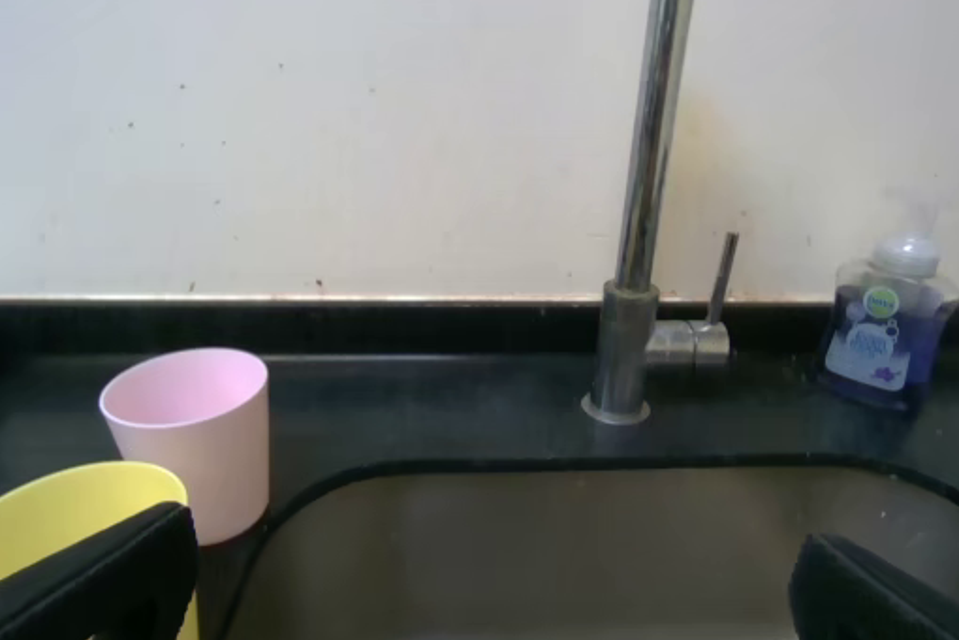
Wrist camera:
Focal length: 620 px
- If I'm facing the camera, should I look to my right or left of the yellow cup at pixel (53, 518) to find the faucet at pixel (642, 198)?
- left
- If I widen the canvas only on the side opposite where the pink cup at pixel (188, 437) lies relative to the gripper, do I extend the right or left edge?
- right
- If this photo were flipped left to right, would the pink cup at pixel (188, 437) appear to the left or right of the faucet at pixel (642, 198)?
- right
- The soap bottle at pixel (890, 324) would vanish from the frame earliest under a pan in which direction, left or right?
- left
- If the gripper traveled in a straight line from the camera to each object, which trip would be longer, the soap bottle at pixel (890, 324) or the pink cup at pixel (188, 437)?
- the soap bottle
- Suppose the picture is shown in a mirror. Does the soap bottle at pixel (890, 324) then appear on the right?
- no
